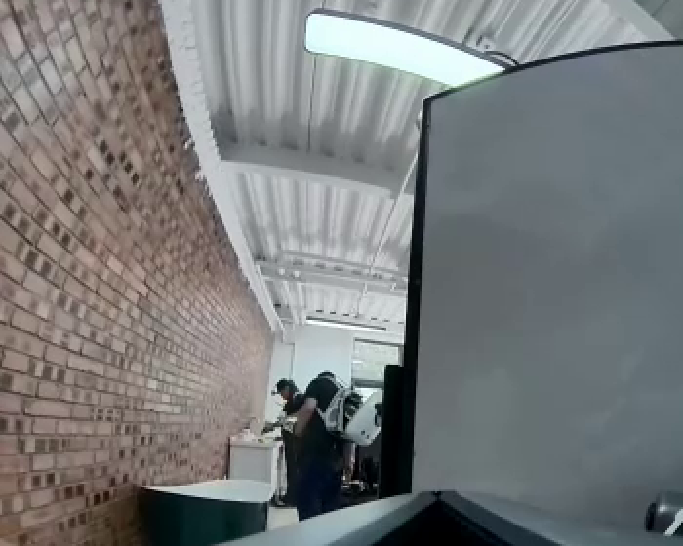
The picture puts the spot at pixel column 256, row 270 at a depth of three hundred forty-four centimetres.
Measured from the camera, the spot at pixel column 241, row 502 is one hundred twenty-three centimetres away.
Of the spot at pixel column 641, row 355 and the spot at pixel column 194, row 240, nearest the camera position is the spot at pixel column 641, row 355.
